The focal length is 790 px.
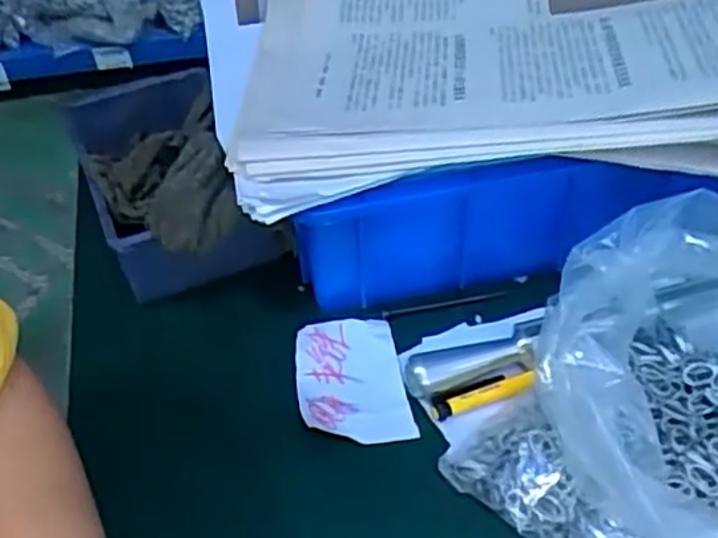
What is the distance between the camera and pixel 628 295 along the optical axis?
13.92 inches

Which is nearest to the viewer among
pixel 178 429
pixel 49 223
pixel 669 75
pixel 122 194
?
pixel 669 75

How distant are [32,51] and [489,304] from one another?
7.431ft

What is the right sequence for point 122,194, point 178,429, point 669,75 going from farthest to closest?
1. point 122,194
2. point 178,429
3. point 669,75

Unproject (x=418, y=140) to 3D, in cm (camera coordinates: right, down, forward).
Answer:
(2.7, -5.9, 36.4)

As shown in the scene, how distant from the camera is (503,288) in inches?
17.22

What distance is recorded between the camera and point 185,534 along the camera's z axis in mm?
379

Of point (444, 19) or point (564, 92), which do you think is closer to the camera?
point (564, 92)

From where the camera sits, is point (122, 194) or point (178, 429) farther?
point (122, 194)

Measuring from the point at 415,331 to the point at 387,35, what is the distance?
16.5 cm

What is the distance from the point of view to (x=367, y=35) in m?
0.441

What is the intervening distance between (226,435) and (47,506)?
5.07 inches

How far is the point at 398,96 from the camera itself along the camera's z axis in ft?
1.270

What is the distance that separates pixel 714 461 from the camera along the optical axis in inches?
12.93

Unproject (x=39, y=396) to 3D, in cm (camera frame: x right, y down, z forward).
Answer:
(-12.6, 5.0, 30.7)

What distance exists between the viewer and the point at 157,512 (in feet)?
1.277

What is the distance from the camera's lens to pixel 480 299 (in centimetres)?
43.1

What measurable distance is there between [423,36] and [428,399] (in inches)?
7.74

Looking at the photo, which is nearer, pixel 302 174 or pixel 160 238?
pixel 302 174

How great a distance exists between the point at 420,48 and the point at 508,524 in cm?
24.5

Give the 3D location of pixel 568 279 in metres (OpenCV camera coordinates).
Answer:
(0.092, 0.005, 0.351)

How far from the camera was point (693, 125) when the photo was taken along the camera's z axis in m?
0.345

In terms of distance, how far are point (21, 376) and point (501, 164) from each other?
0.746 feet
